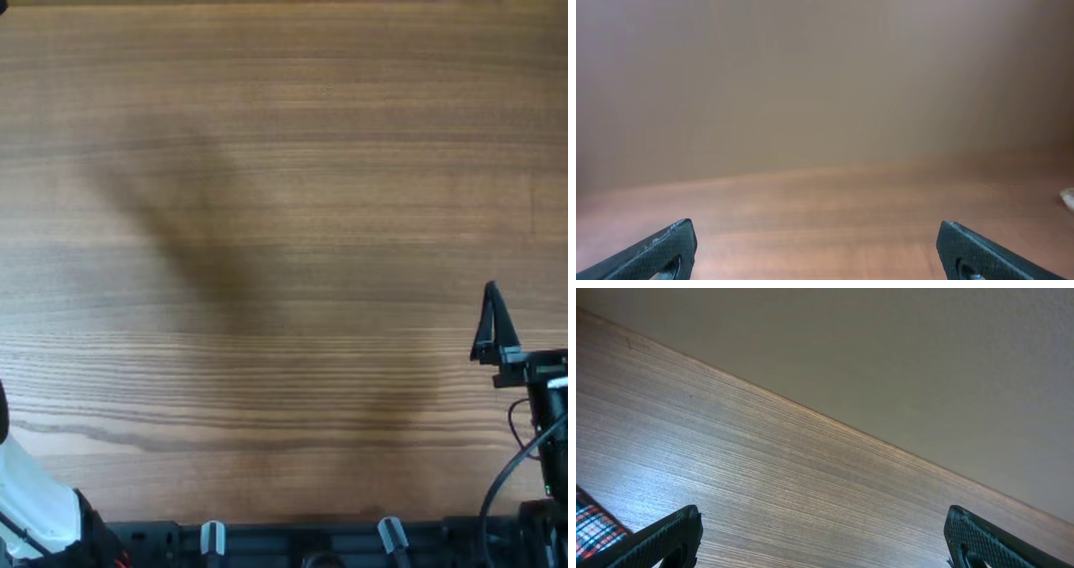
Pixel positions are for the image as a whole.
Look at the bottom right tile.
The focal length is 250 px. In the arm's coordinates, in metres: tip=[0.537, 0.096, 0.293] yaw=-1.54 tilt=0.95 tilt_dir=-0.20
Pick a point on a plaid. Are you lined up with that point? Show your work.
Plaid: at (591, 526)
Spot straight below the gripper: (755, 542)
Offset right in the image ≈ -0.188 m
Offset up in the image ≈ 0.012 m
Image right, in the arm's axes = (cos(yaw), sin(yaw)) = (cos(-1.54), sin(-1.54)) = (0.031, -1.000)
Image up, in the arm's axes = (-sin(yaw), cos(yaw)) = (1.000, 0.031)
Move = offset right × image right + offset up × image up = -0.188 × (0.031, -1.000) + 0.012 × (1.000, 0.031) = (0.006, 0.188) m
Goal = tip + move = (0.537, 0.096) + (0.006, 0.188) = (0.543, 0.284) m
Length of the move = √(0.006² + 0.188²) = 0.188 m
Lined up (within 0.02 m)? 0.188 ≥ 0.02, so no
